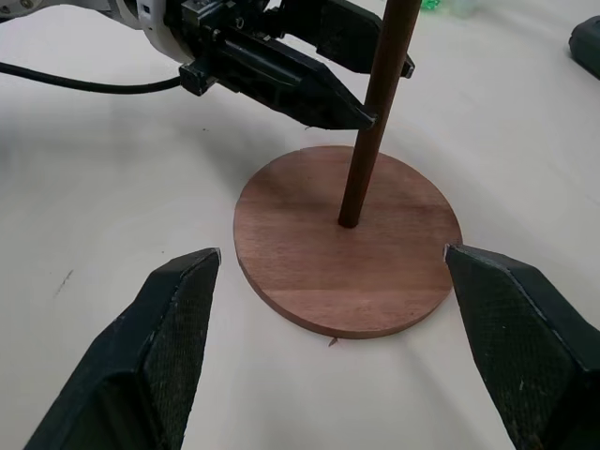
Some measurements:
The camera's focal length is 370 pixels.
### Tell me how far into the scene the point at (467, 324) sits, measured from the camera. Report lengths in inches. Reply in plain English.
Around 3.6 inches.

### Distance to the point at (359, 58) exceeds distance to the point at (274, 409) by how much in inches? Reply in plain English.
Depth difference is 1.2 inches.

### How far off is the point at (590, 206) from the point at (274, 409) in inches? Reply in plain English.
They're about 10.6 inches apart.

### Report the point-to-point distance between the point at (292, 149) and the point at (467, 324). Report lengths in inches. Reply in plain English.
About 8.4 inches apart.

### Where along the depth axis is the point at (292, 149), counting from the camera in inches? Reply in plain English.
It's about 11.2 inches away.

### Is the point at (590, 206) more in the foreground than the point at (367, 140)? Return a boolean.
False

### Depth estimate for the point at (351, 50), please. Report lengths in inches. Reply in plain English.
About 7.9 inches from the camera.

